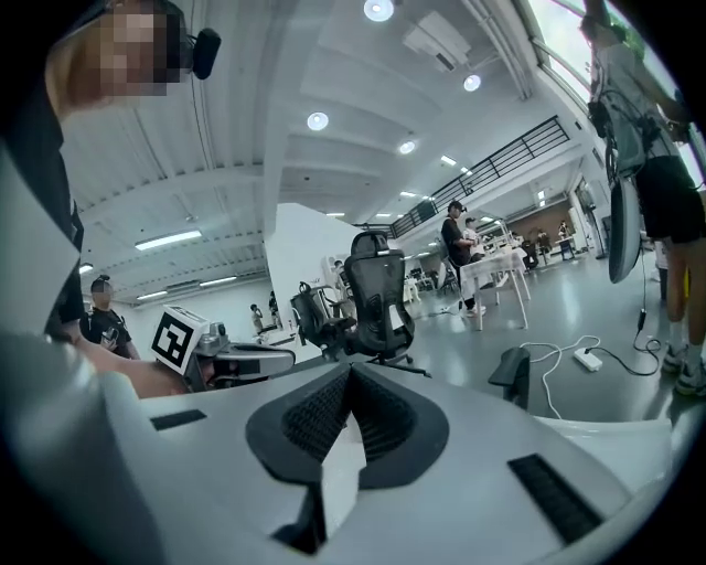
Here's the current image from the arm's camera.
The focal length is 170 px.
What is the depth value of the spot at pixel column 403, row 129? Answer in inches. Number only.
159.0
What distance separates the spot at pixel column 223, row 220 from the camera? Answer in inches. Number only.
94.5
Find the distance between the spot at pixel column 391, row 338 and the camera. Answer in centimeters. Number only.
101.2
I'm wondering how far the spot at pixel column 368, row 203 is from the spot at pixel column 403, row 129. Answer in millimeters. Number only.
3470
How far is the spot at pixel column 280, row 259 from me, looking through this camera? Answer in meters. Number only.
3.226
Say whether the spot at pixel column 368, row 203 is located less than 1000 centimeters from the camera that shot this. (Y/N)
Y
